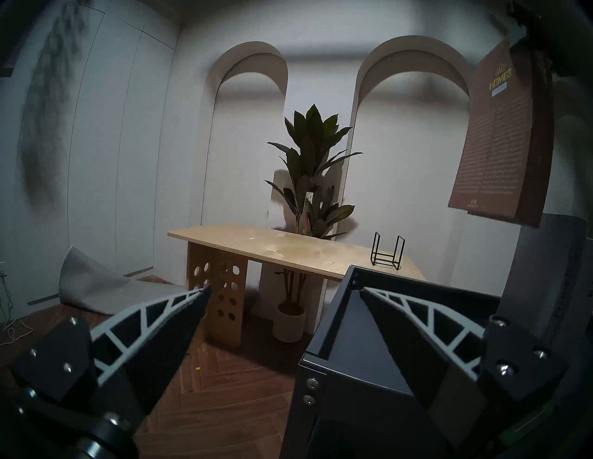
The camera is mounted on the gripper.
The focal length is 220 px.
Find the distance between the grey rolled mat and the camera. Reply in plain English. Close to 1358 millimeters.
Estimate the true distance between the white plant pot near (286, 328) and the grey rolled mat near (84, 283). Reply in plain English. They're about 1473 millimeters apart.
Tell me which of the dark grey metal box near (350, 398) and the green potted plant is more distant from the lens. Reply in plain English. The green potted plant is more distant.
